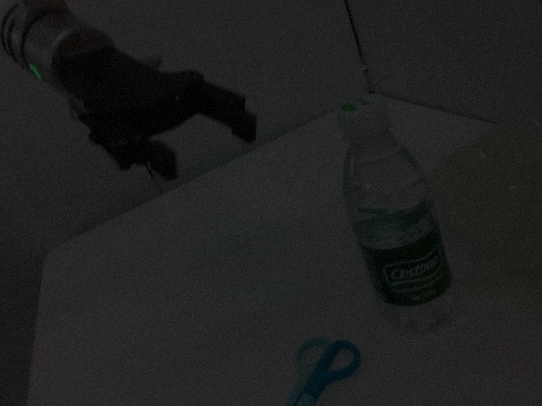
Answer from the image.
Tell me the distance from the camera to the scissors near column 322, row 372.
15.0 in
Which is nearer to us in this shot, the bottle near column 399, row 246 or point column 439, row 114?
The bottle near column 399, row 246
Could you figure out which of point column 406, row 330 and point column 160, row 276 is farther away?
Point column 160, row 276
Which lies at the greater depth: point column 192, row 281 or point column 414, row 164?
Point column 192, row 281
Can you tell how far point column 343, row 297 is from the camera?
17.8 in
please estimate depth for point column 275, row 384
15.5 in
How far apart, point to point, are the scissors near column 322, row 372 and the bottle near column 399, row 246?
4.4 in
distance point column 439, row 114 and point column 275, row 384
19.0 in
